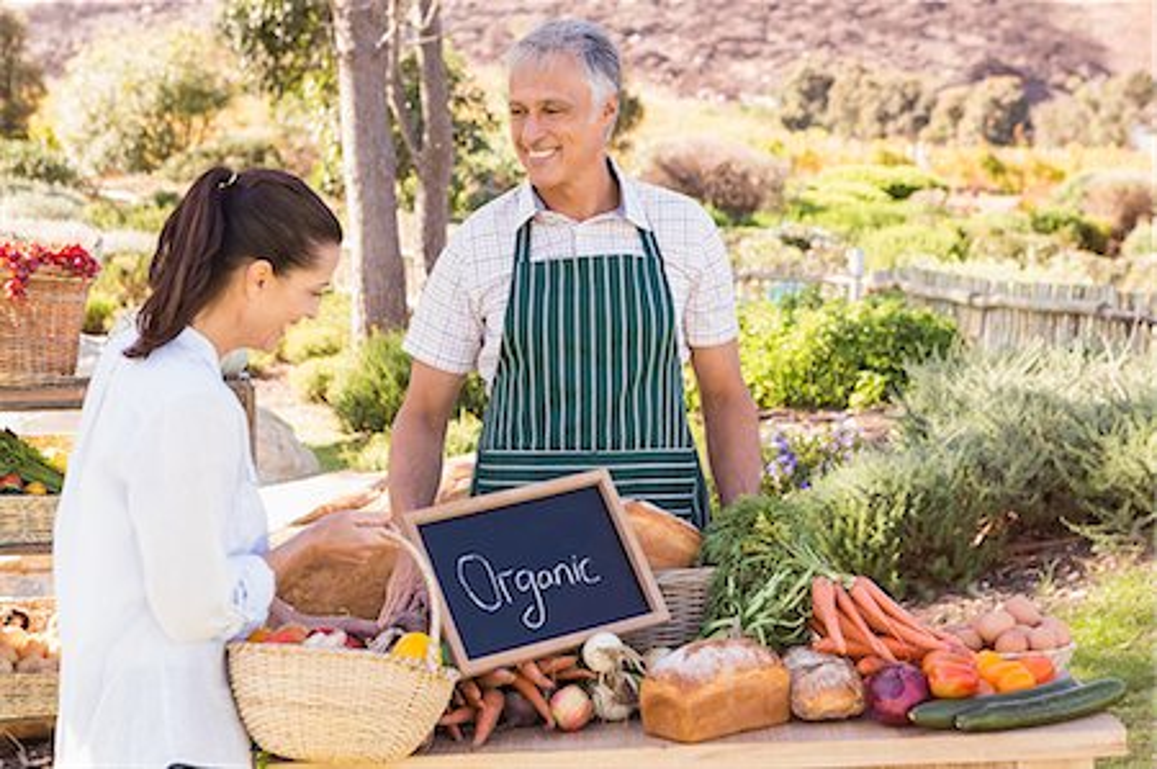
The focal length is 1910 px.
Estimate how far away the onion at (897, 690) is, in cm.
298.2
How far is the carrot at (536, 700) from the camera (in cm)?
301.2
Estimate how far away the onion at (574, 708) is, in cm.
298.8
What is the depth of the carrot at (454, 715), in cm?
297.2
